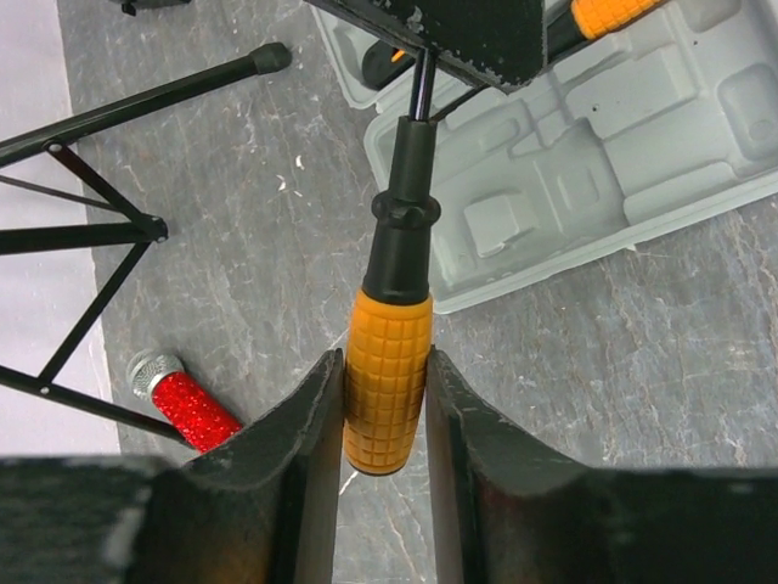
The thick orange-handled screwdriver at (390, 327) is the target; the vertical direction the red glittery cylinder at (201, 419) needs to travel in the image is up.
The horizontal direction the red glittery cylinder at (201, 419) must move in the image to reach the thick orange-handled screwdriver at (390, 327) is right.
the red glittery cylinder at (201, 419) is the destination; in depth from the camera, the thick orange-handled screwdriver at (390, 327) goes farther
